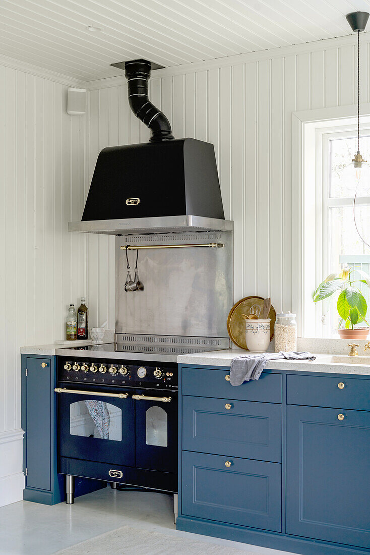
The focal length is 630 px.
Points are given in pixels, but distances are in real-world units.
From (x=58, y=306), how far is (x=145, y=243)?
0.73 meters

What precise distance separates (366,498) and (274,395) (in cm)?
60

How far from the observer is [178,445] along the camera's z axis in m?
3.29

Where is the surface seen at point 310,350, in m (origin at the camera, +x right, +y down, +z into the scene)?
(0.71, 0.41, 3.52)

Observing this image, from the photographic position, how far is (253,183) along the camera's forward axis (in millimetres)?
3760

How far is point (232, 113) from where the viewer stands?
3.84 m

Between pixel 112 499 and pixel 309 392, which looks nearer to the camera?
pixel 309 392

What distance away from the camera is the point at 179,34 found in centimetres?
348

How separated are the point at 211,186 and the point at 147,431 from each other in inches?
57.5

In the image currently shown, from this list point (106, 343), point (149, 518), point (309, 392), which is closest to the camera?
point (309, 392)

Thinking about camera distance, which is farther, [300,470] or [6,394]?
[6,394]

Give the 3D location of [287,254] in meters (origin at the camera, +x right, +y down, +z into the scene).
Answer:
(0.59, -0.14, 3.63)

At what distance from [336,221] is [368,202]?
0.71 ft

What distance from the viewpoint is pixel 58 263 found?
167 inches

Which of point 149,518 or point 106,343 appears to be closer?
point 149,518

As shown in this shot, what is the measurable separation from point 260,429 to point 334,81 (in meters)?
1.94

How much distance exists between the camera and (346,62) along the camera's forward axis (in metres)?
3.46

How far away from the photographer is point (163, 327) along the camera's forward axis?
4.05 metres

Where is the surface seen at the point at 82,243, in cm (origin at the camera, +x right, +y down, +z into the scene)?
(-72, -24, 441)

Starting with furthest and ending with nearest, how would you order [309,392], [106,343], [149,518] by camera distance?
1. [106,343]
2. [149,518]
3. [309,392]

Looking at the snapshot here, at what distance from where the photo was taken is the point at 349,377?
2.83 m

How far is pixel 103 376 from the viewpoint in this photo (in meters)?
3.61

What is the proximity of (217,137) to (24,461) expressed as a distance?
2322mm
